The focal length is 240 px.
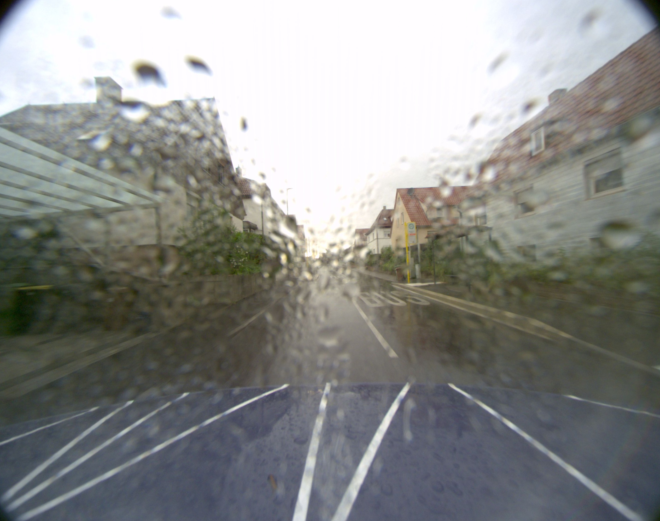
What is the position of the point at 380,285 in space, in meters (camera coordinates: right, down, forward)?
(7.25, 3.68, 34.58)

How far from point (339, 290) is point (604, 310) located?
32.4ft

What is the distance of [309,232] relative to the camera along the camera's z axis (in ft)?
161

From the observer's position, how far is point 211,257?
9.18 meters

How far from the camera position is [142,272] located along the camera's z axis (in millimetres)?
8252

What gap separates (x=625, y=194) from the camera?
6.89 metres

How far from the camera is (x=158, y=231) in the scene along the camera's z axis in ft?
26.9

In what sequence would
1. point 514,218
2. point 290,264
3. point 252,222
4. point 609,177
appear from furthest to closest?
1. point 252,222
2. point 290,264
3. point 514,218
4. point 609,177

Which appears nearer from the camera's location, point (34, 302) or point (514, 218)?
point (34, 302)

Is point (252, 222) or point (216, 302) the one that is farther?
point (252, 222)

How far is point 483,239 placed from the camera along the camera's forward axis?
13.2 meters

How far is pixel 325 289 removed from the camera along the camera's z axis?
14561 mm

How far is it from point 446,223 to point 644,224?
56.2 feet

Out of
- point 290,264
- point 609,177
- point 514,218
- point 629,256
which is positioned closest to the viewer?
point 629,256

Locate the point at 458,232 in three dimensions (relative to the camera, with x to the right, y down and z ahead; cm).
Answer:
(526, -114, 977)

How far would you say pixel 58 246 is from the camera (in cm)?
811

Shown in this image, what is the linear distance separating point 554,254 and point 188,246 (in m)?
13.5

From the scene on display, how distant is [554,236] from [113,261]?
52.7ft

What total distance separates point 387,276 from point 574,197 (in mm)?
14978

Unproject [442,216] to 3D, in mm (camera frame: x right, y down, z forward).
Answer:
(11206, -4342, 23813)

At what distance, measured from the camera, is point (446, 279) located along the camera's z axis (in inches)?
493

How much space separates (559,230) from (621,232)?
1876 mm

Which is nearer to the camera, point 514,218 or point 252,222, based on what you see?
point 514,218
